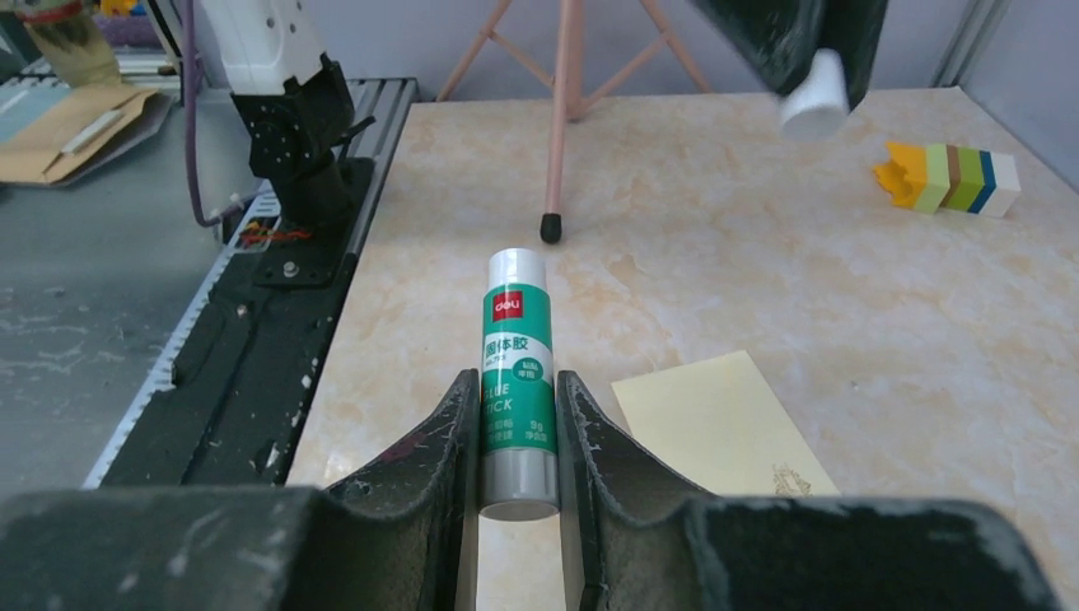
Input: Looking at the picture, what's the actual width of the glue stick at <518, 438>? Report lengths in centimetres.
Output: 1.7 centimetres
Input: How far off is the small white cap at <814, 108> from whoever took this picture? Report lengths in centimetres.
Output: It's about 16.3 centimetres away.
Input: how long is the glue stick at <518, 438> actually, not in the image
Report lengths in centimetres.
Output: That's around 7.3 centimetres.
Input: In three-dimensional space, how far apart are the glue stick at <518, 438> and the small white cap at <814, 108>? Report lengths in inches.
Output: Roughly 5.1 inches in a straight line.
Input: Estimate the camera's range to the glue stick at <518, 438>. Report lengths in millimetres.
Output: It's about 126 millimetres away.
